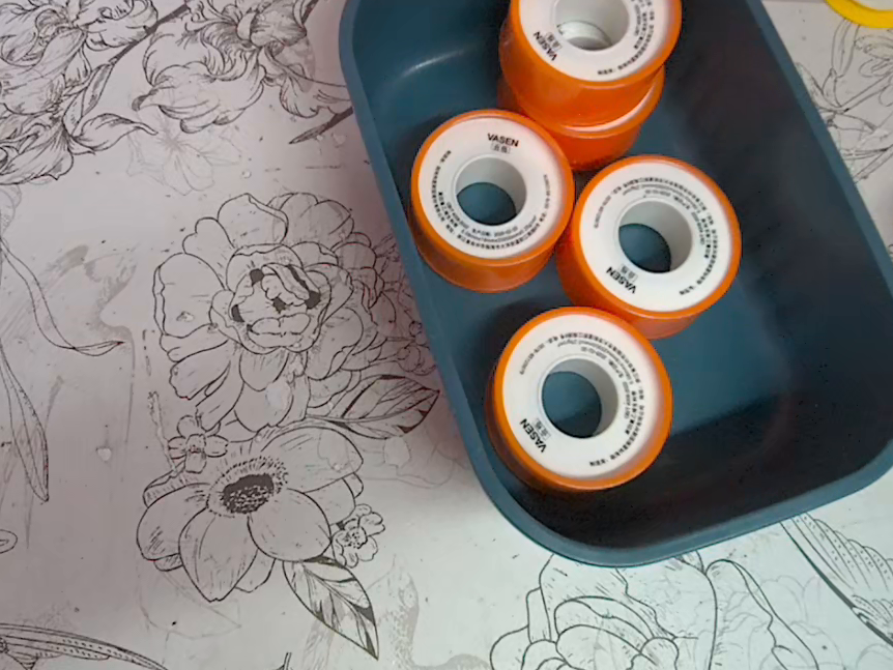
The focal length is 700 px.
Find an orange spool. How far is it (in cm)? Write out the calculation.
Position in the image: (594, 7)
Endpoints: (510, 5), (665, 61)
Size in pixels = sqrt((665 - 510)^2 + (61 - 5)^2) = 165 px
True size ≈ 6.8 cm
Depth = focal length * true size / size in pixels = 700 * 6.8 / 165 = 28.8 cm
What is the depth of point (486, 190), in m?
0.328
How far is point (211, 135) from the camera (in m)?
0.346
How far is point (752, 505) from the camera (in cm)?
24.6
